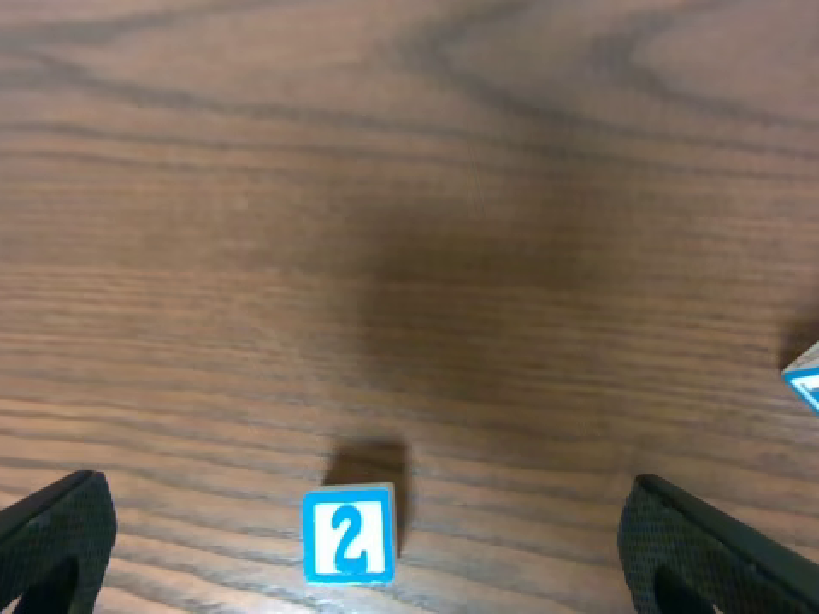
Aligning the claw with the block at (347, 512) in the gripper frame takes 0.004 m to the left and 0.069 m down.
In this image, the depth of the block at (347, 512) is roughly 0.183 m.
